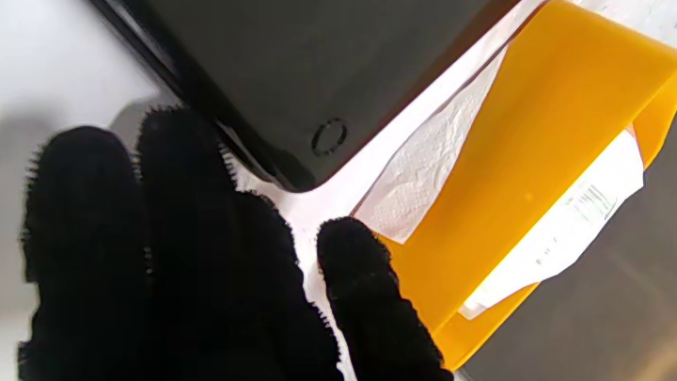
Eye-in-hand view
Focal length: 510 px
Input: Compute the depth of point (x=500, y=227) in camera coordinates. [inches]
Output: About 7.5 in
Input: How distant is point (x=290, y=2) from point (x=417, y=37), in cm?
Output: About 5.0 cm
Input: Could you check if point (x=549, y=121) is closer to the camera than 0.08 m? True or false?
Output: False
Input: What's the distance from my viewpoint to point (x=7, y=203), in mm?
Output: About 116 mm
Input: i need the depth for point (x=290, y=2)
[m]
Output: About 0.113 m
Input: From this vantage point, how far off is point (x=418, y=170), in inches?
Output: About 8.2 in
